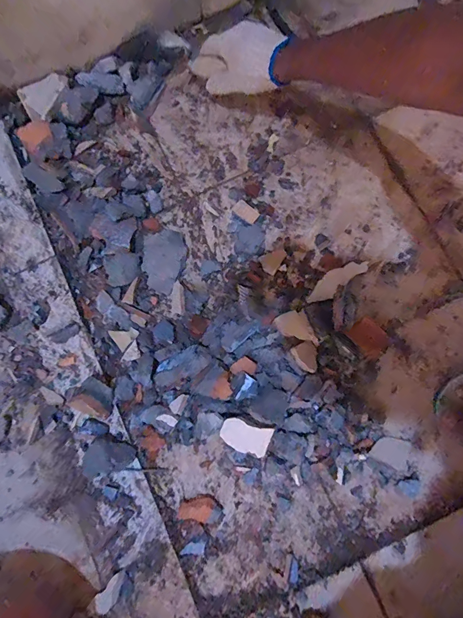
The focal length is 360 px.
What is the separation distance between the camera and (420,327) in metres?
0.55

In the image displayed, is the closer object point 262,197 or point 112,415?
point 112,415

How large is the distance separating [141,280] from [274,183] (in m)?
0.27

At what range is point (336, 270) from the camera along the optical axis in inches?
22.24

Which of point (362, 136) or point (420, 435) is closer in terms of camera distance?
point (420, 435)

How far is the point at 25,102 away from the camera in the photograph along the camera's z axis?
0.59 metres

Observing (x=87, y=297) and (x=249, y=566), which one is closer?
(x=249, y=566)

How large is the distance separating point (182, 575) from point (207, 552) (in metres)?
0.04

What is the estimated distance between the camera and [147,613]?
1.595 feet

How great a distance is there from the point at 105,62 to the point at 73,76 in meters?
0.06

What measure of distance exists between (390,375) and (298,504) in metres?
0.23

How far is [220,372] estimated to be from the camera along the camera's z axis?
0.52 meters

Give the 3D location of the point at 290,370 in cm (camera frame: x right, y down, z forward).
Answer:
(8.7, 9.2, 53.4)

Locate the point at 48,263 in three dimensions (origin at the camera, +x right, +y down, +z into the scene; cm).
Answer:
(-29.2, -7.2, 57.3)

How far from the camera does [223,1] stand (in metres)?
0.59

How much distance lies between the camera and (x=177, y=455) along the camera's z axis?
53.1cm

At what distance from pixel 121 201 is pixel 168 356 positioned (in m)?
0.26

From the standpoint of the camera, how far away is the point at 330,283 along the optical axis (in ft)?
1.84

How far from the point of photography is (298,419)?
0.52m

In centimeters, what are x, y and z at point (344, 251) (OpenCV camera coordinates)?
(17.9, -9.1, 56.9)

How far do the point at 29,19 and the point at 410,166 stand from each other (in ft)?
2.05
